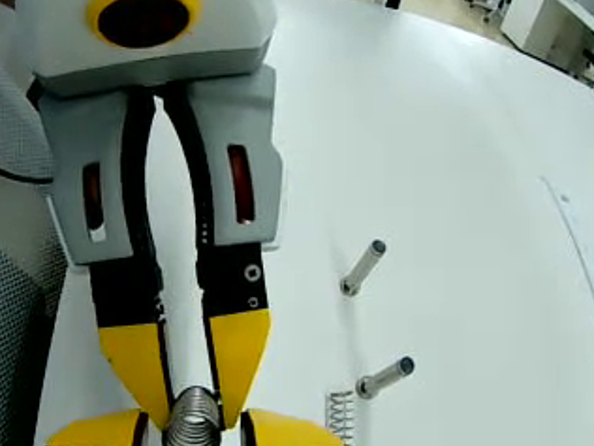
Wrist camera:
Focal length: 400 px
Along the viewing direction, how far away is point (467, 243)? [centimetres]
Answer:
37.0 centimetres
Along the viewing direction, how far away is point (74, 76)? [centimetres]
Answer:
9.8 centimetres
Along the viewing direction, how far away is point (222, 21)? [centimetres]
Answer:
9.2 centimetres
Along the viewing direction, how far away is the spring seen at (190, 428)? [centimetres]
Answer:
11.4 centimetres
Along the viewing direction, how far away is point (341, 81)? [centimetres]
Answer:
48.6 centimetres
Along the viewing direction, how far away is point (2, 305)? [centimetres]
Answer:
21.8 centimetres
